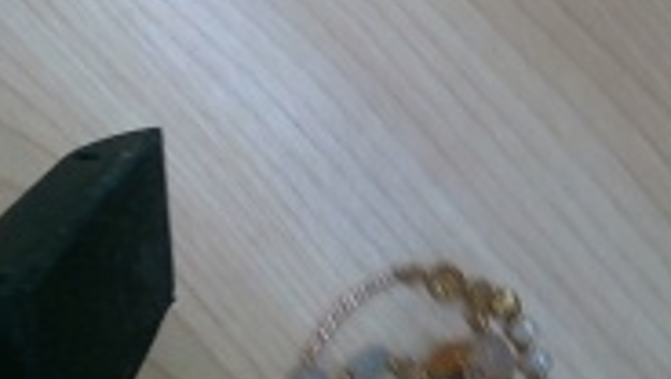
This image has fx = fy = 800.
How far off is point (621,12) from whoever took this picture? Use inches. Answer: Maybe 7.3 in.
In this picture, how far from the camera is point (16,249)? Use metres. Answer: Depth: 0.073 m.
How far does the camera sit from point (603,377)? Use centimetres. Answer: About 17.1 cm.
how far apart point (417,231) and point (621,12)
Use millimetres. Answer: Estimated: 74 mm.
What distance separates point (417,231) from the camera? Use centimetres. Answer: Close to 17.2 cm.
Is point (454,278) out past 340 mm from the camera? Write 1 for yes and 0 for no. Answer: 0
